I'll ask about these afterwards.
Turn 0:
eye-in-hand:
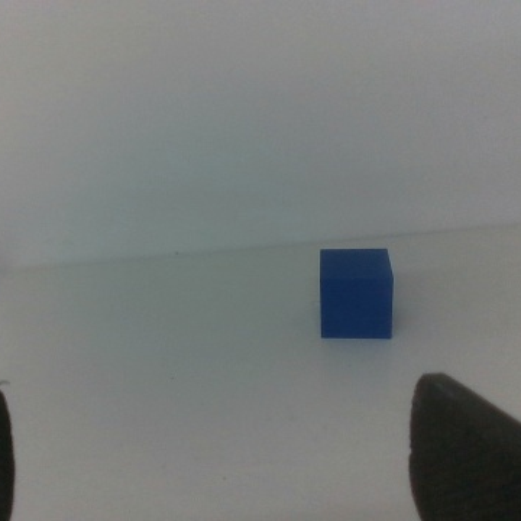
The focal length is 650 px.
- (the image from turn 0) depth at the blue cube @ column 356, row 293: 0.471 m
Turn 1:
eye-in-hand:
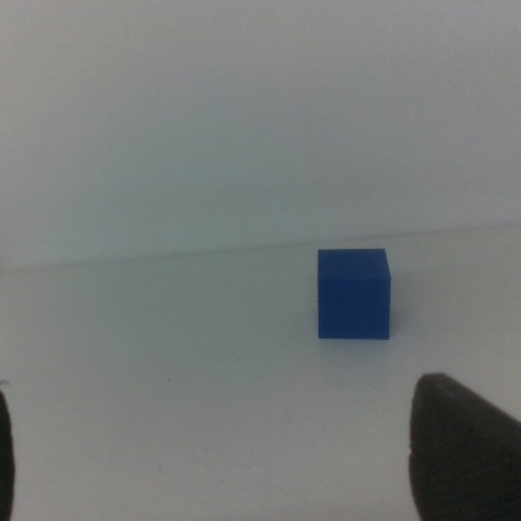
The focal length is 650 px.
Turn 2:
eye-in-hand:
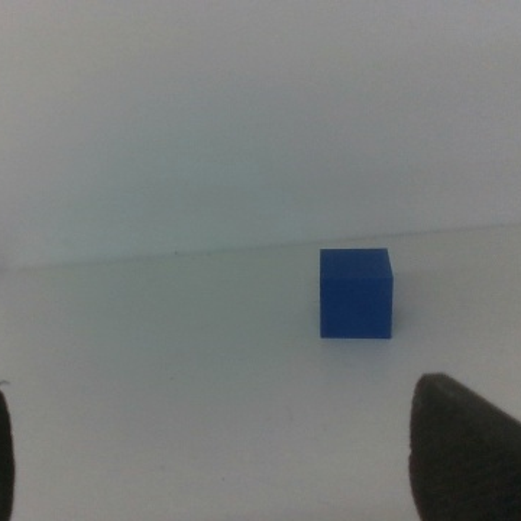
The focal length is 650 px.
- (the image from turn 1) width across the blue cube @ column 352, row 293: 0.050 m
